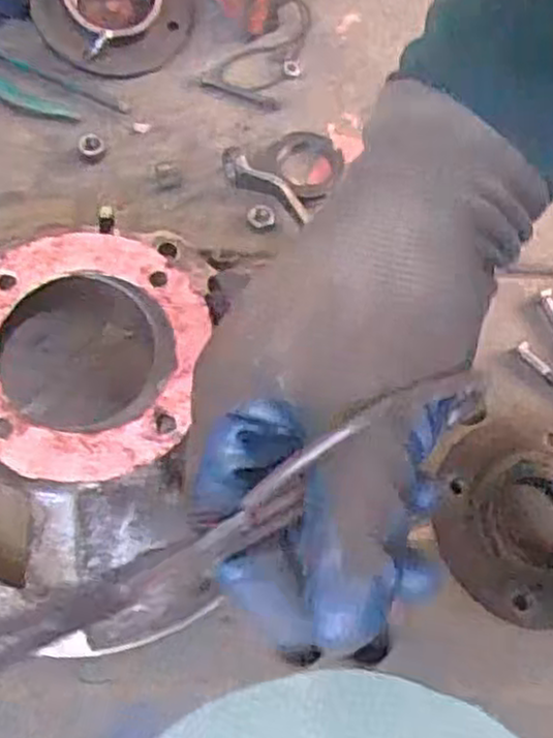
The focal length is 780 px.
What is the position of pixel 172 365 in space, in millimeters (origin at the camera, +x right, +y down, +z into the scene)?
(-64, -2, 474)

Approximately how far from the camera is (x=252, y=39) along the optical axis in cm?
78.6

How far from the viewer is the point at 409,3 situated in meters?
0.837

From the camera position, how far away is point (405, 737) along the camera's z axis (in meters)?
0.219

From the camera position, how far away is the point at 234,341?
24.6 centimetres

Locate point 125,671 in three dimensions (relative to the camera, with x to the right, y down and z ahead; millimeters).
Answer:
(-107, 213, 553)

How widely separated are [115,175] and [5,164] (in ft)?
0.337

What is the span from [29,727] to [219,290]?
322mm

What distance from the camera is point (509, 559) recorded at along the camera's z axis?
59.1 cm

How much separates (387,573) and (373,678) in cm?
4.0

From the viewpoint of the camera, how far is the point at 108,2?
764 mm

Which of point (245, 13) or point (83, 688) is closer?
point (83, 688)

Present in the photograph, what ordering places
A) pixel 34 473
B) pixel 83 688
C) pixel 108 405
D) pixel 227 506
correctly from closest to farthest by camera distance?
pixel 227 506
pixel 34 473
pixel 83 688
pixel 108 405

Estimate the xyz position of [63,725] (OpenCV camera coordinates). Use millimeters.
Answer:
(-145, 242, 533)

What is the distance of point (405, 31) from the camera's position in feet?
2.765

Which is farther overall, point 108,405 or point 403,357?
point 108,405

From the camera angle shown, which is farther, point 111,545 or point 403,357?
point 111,545

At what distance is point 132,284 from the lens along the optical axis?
19.08 inches

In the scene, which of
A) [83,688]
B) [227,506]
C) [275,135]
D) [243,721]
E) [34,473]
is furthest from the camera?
[275,135]

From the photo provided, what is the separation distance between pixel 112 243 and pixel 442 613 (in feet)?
1.140

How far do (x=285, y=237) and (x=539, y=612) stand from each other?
365 mm

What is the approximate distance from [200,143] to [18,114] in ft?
0.572

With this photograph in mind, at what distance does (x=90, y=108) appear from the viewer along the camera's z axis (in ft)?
2.403
